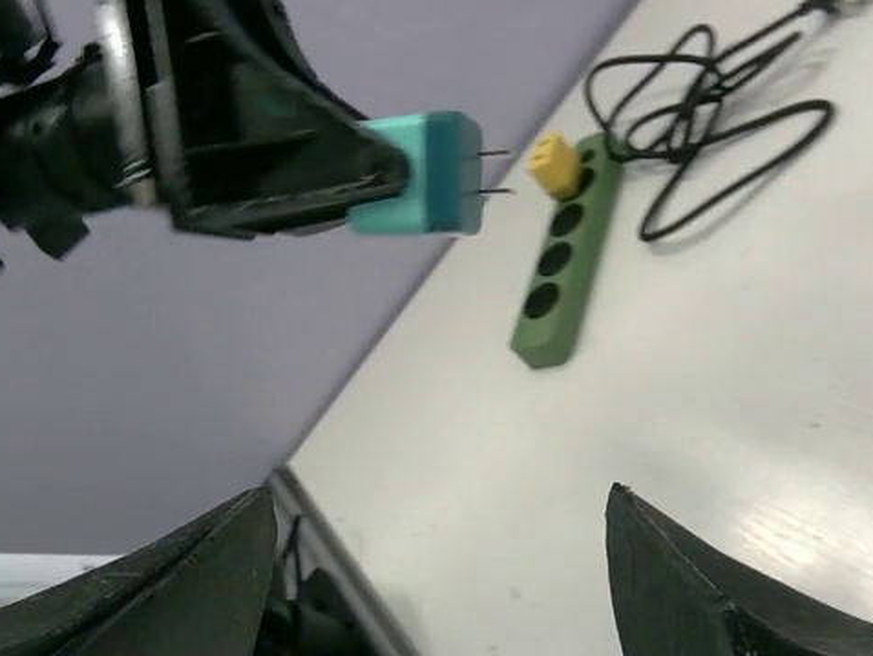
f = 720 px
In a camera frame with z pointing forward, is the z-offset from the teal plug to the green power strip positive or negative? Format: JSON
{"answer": "positive"}
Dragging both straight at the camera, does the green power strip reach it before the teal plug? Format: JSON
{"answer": "no"}
